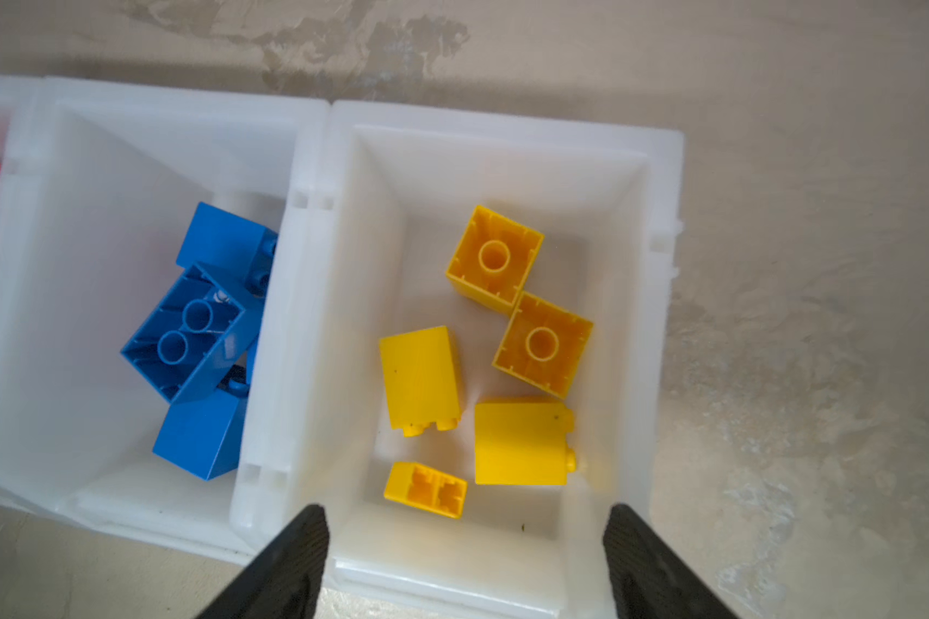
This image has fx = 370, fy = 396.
If the screen darkens row by row starting at the bottom, which of the small blue brick at column 231, row 243 or the yellow brick at column 423, row 488 goes dark first?
Answer: the yellow brick
To approach the small blue brick at column 231, row 243, should a gripper at the image's centre head left or right in the picture?
Answer: left
Would the left-right distance between the yellow lego at column 489, row 268 and the small blue brick at column 231, row 243 start shrinking if the yellow lego at column 489, row 268 rolled toward the right of the picture?
Answer: no
